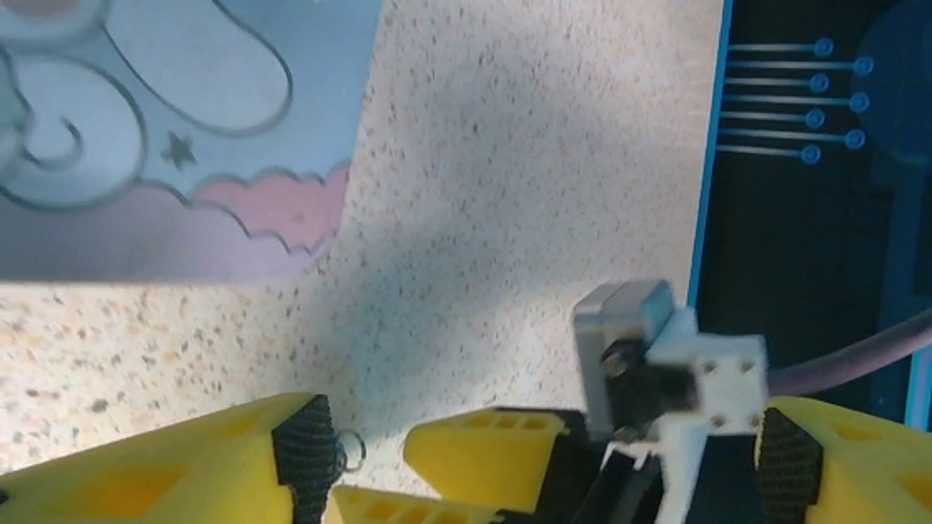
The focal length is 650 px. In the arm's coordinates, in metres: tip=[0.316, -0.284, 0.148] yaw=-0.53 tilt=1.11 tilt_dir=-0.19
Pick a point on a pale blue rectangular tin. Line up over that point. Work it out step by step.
Pale blue rectangular tin: pixel (167, 42)
Where the gripper would land: (55, 285)
Gap right in the picture ~ -0.013 m (as if seen from straight overhead; perspective puts the point's pixel right of the landing spot)
Gap up in the picture ~ 0.055 m
Picture right, in the arm's axes = (cos(yaw), sin(yaw)) = (cos(-0.53), sin(-0.53)) = (0.863, -0.506)
Picture up, in the arm's axes = (-sin(yaw), cos(yaw)) = (0.506, 0.863)
Move = gap right * picture right + gap up * picture up = -0.013 * (0.863, -0.506) + 0.055 * (0.506, 0.863) = (0.017, 0.054) m
Target = tip + move = (0.316, -0.284) + (0.017, 0.054) = (0.333, -0.230) m
Length of the move = sqrt(0.017**2 + 0.054**2) = 0.057 m
Lined up before the move (within 0.02 m)? 0.057 >= 0.02, so no
